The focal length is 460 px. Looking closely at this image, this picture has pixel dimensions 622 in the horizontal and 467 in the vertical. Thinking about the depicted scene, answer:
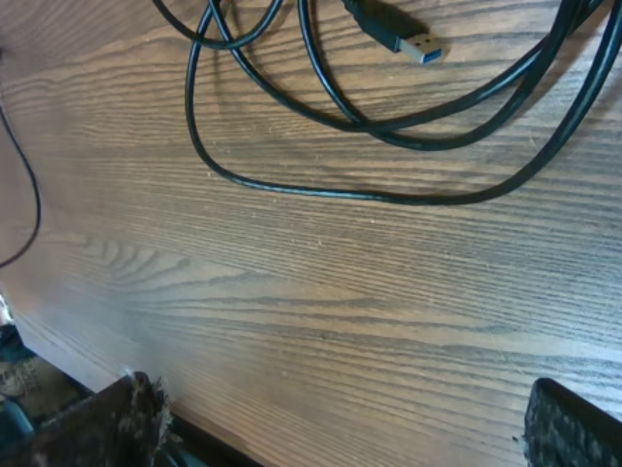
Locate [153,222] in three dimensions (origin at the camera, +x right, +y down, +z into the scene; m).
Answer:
(-0.130, -0.009, 0.391)

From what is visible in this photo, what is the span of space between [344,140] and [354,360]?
0.14 m

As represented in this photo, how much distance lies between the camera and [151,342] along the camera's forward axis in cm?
48.3

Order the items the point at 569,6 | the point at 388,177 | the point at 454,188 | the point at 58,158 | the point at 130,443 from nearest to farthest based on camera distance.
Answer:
1. the point at 130,443
2. the point at 569,6
3. the point at 454,188
4. the point at 388,177
5. the point at 58,158

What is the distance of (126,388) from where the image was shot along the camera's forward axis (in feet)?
0.28

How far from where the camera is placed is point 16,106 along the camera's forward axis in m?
0.49

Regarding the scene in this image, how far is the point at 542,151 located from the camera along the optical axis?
0.17 meters

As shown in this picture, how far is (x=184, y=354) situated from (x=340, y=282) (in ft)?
0.78

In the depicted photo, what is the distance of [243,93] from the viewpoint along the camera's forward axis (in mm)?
269

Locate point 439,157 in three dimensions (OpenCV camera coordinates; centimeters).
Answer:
(5.8, -3.4, 20.1)

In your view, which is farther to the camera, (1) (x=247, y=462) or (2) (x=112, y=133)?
(1) (x=247, y=462)

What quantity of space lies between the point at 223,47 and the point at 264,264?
0.14 m

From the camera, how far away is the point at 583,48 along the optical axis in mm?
150

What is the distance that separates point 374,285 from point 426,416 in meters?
0.09

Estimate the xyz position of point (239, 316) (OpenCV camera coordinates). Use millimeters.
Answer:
(-54, 64, 356)

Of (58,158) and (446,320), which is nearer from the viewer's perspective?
(446,320)

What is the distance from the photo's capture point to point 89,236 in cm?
49.1

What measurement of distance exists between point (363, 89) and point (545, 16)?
0.08 metres

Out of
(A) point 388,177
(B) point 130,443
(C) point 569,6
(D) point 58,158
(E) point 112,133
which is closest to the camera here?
(B) point 130,443

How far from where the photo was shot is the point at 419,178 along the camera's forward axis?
0.694ft

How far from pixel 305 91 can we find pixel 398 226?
0.09 meters

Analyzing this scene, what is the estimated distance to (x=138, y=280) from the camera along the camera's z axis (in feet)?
1.48

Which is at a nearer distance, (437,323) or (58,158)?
(437,323)
